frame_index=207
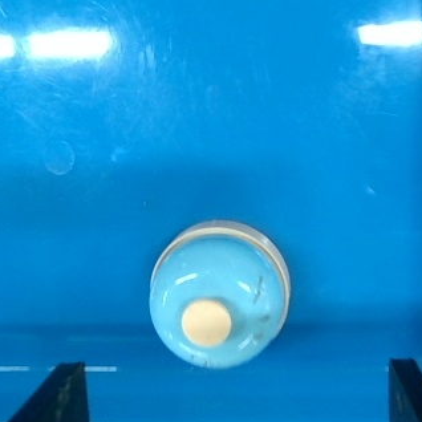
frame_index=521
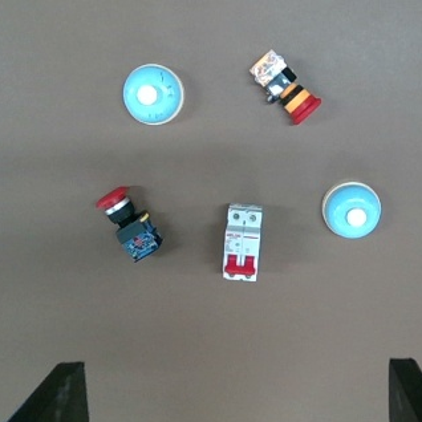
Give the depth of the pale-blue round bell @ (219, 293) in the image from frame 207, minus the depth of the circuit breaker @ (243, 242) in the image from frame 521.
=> -30.8 centimeters.
